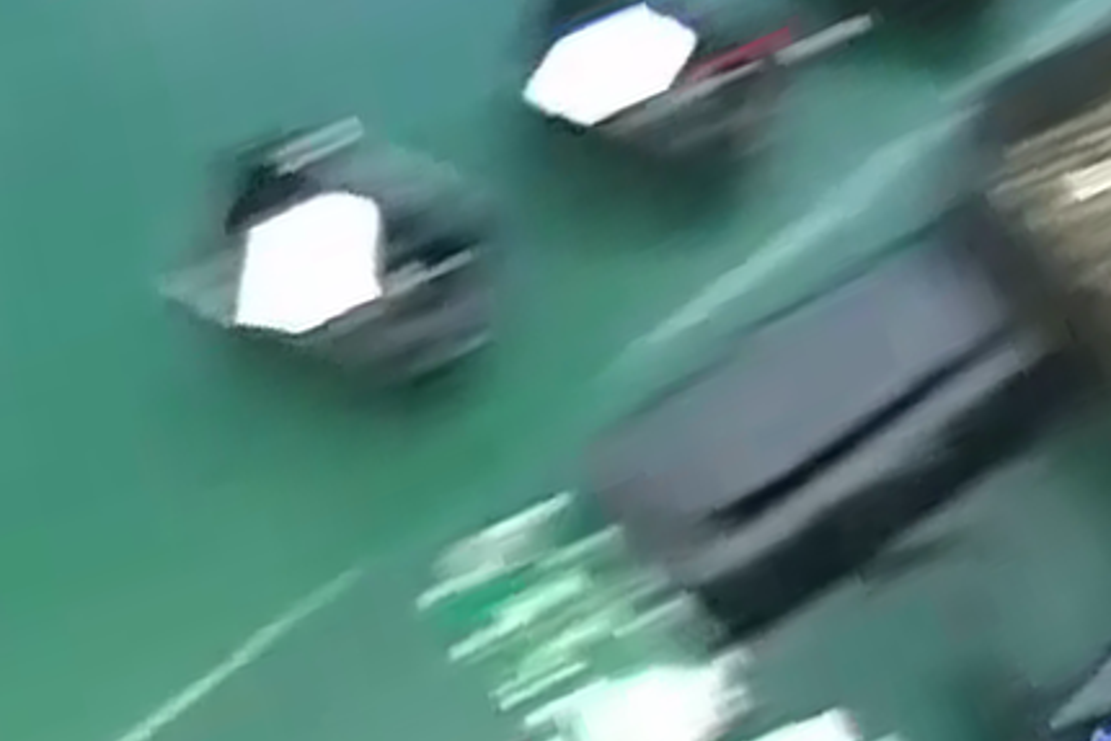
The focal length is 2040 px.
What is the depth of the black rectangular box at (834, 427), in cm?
46.1
